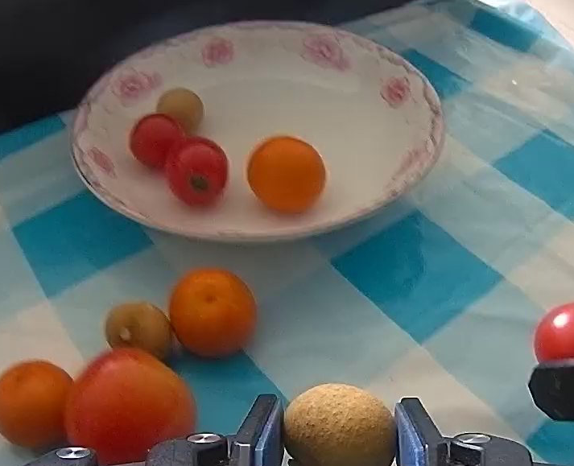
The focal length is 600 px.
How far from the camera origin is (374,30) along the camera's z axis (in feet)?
1.33

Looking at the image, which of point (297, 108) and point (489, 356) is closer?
point (489, 356)

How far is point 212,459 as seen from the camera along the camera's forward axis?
106 millimetres

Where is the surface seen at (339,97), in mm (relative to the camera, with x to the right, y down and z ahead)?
(29, -77, 334)

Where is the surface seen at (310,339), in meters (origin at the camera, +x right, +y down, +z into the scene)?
(0.009, 0.042, 0.236)

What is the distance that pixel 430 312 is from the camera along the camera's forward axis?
24.4 cm

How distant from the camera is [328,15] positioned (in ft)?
1.34

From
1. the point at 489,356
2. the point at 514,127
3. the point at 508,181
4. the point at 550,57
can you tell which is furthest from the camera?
the point at 550,57

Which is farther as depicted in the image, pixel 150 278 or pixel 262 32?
pixel 262 32

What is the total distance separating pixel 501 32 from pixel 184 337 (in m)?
0.32

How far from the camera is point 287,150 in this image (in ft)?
0.86

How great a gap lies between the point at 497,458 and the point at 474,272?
0.17 m

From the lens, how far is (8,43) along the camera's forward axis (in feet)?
1.01

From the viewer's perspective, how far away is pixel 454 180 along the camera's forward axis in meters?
0.30

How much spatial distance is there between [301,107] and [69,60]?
0.465ft

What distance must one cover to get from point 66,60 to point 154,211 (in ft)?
0.44

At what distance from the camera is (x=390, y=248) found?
0.882 feet

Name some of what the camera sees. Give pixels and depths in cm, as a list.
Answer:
- rough tan longan (337, 436): 13.3 cm
- big tomato (126, 404): 17.4 cm
- white flowered bowl (392, 107): 31.4 cm
